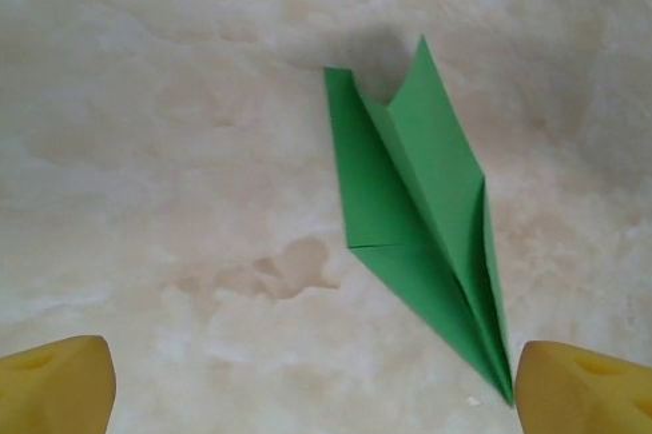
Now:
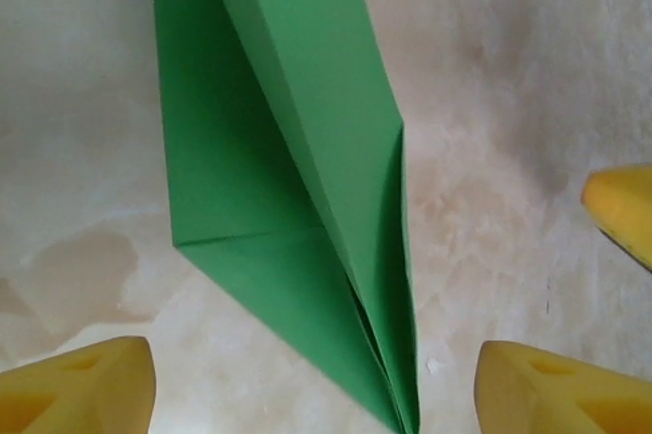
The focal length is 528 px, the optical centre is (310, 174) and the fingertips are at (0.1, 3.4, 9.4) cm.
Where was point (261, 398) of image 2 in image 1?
[401, 346]
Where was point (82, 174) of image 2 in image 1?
[301, 207]
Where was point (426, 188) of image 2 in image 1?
[507, 221]
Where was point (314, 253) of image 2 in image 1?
[430, 258]
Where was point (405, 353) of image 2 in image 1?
[497, 335]
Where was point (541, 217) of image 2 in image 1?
[615, 246]
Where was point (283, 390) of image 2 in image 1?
[415, 343]
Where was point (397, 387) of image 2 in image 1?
[496, 358]
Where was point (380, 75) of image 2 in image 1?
[466, 149]
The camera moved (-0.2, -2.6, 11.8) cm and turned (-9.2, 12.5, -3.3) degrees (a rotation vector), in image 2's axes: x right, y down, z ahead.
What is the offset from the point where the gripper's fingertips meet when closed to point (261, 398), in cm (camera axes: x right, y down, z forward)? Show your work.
In image 1: (401, 346)
Lens distortion: small
Without the rotation = (401, 346) rotated by (9.2, -12.5, 3.3) degrees = (276, 256)
Shift in y = 256 − 398 = -142 px
Pixels from centre = 256 − 174 = 82 px
Depth = (focal length × move down − pixels from centre × move ahead) ÷ shift = (528 × (-2.6) − 82 × 11.8) ÷ (-142) = (-1372.8 − 967.6) ÷ (-142) = -2340.4 ÷ (-142) = 16.5 cm
Right of the camera = (x − centre x) × depth ÷ focal length = (261 − 310) × 16.5 ÷ 528 = -1.5 cm
Down from the camera = (y − centre y) × depth ÷ focal length = (398 − 174) × 16.5 ÷ 528 = 7.0 cm
Offset = (right, down, depth) − fingertips = (-1.5, 7.0, 16.5) − (0.1, 3.4, 9.4) = (-1.6, 3.6, 7.1) cm
Would closing now pinch that exact spot? no
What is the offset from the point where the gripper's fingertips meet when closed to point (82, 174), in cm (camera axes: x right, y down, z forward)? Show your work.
In image 1: (301, 207)
Lens distortion: small
Without the rotation = (301, 207) rotated by (9.2, -12.5, 3.3) degrees = (184, 117)
Shift in x = 184 − 82 = 102 px
Pixels from centre = 184 − 310 = -126 px
Depth = (focal length × move right − pixels from centre × move ahead) ÷ shift = (528 × (-0.2) − (-126) × 11.8) ÷ 102 = (-105.6 − (-1486.8)) ÷ 102 = 1381.2 ÷ 102 = 13.5 cm
Right of the camera = (x − centre x) × depth ÷ focal length = (82 − 310) × 13.5 ÷ 528 = -5.8 cm
Down from the camera = (y − centre y) × depth ÷ focal length = (174 − 174) × 13.5 ÷ 528 = 0.0 cm
Offset = (right, down, depth) − fingertips = (-5.8, 0.0, 13.5) − (0.1, 3.4, 9.4) = (-5.9, -3.4, 4.1) cm
Would closing now pinch that exact spot? no
